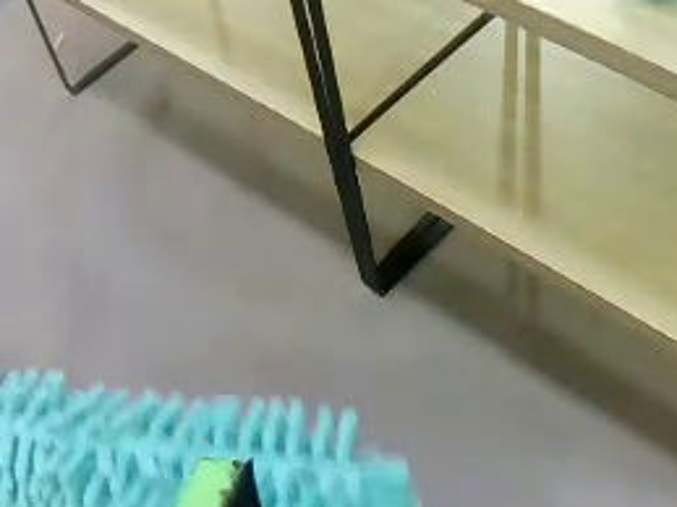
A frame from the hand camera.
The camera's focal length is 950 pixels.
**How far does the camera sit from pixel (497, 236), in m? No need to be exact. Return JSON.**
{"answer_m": 0.54}

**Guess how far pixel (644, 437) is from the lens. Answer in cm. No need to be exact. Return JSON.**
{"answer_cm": 62}

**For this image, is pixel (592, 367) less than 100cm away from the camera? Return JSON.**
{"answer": true}

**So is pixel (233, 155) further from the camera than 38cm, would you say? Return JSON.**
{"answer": true}

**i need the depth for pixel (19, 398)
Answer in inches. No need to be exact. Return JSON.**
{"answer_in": 20}

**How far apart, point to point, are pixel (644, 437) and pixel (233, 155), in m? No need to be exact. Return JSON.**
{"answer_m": 0.43}

